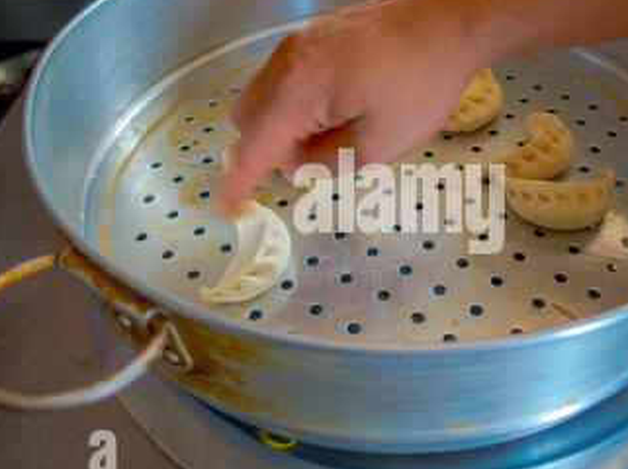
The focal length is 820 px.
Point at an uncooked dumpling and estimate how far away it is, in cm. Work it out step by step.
Pixel: (560, 202)
Edge pixels: (507, 202), (611, 202)
Size in pixels = 611 - 507 = 104 px
Real size: about 7.0 cm
Distance from the camera = focal length * real size / size in pixels = 820 * 7.0 / 104 = 55.2 cm
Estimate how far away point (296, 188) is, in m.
0.609
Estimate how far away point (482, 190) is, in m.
0.599
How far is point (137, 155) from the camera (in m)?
0.632
